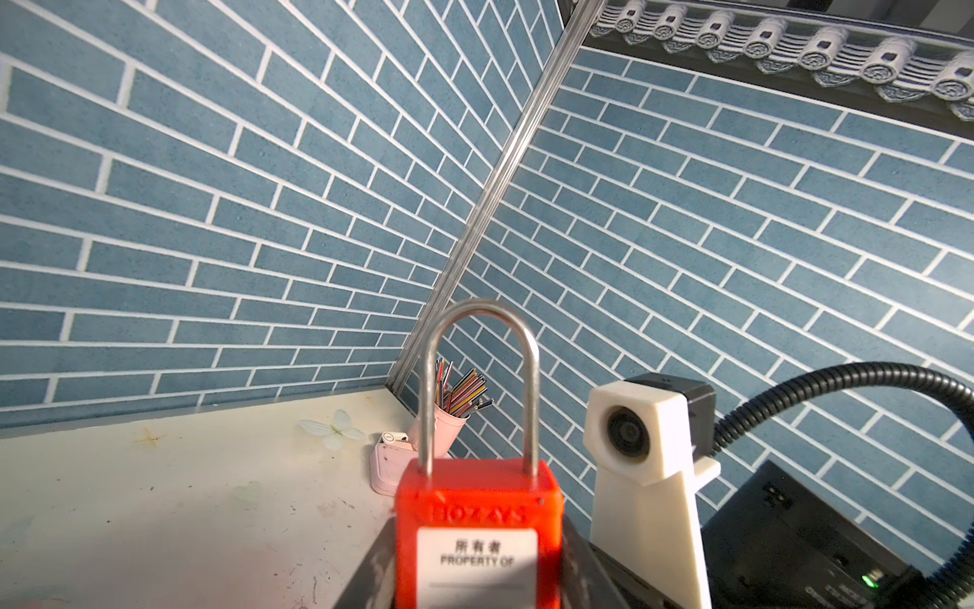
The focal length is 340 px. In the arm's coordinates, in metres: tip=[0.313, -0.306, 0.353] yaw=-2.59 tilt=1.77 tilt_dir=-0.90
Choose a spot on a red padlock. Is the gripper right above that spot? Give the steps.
Red padlock: pixel (478, 512)
Where the gripper would land: (470, 531)
Offset right in the image ≈ -0.007 m (measured in the arm's xy plane; from this camera angle, the point appears right of the landing spot)
Offset up in the image ≈ -0.013 m (measured in the arm's xy plane; from this camera angle, the point appears above the landing spot)
Image right, in the arm's axes = (cos(yaw), sin(yaw)) = (cos(-2.59), sin(-2.59)) = (-0.852, -0.524)
Image up, in the arm's axes = (-sin(yaw), cos(yaw)) = (0.524, -0.852)
Move = offset right · image right + offset up · image up = -0.007 · (-0.852, -0.524) + (-0.013) · (0.524, -0.852) = (-0.001, 0.015) m
Goal = tip + move = (0.313, -0.306) + (-0.001, 0.015) = (0.312, -0.291) m
Distance to move = √((-0.001)² + 0.015²) = 0.015 m
Lined up (within 0.02 m)? 0.015 < 0.02, so yes
